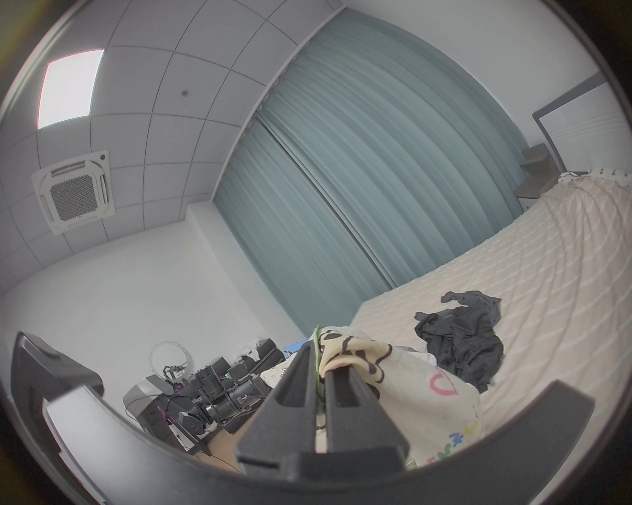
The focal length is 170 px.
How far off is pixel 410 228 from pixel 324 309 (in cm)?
136.3

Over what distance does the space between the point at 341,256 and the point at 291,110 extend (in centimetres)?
163.8

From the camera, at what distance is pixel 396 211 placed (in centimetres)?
132.9

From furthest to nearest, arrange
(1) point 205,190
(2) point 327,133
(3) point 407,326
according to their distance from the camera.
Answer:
1. (1) point 205,190
2. (2) point 327,133
3. (3) point 407,326

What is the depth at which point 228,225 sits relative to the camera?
256.0 centimetres

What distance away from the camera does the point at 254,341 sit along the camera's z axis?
2.123 m

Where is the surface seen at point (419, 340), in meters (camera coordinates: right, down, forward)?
(0.451, 0.380, 0.619)

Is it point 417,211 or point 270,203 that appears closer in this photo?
point 417,211

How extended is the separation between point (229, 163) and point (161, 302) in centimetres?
213.4

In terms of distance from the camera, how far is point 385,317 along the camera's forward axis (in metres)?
1.025

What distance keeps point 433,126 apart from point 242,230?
100.12 inches

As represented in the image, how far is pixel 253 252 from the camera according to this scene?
241.3cm

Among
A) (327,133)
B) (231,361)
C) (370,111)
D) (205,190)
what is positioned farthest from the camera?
(205,190)

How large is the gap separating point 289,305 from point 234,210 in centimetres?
163.1

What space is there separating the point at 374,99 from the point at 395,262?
1.447 m

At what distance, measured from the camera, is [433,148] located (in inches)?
40.08

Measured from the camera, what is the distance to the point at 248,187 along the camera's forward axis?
208.2 cm

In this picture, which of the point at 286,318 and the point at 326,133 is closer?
the point at 326,133

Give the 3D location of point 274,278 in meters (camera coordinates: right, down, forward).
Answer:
(-0.586, 0.366, 2.348)

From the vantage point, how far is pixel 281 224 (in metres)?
1.980

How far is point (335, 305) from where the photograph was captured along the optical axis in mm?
1947

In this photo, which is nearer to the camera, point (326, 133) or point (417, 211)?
point (417, 211)

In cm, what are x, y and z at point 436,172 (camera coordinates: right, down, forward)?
(93.4, -62.1, 106.8)
